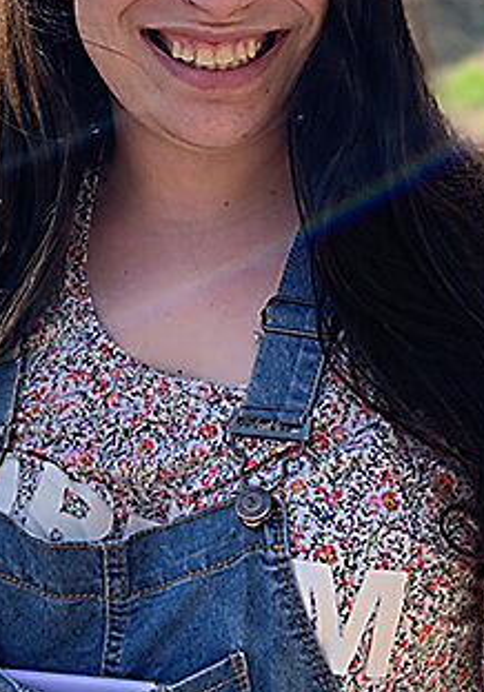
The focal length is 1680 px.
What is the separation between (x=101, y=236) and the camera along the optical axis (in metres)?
1.56

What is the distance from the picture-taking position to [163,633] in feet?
4.29

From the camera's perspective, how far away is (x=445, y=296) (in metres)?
1.34

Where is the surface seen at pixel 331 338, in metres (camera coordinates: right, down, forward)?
(0.07, -0.01, 1.36)

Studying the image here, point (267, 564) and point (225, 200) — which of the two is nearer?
point (267, 564)

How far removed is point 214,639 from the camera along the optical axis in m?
1.29

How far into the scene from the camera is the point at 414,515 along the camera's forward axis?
4.27 feet

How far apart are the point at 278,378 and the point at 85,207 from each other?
328mm

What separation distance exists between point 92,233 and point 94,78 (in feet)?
0.48

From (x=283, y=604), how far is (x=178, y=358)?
251 mm

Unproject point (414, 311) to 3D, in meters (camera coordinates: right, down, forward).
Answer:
(0.14, -0.03, 1.35)

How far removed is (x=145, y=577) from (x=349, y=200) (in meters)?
0.36

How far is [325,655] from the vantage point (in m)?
1.27

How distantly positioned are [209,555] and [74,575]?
0.39 ft

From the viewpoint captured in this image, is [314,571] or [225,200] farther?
[225,200]

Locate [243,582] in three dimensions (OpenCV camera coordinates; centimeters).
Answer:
(0, 18, 128)

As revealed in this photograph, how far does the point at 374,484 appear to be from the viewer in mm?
1305

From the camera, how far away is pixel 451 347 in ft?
4.37

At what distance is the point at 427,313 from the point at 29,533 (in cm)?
37

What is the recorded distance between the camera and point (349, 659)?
1.28 meters
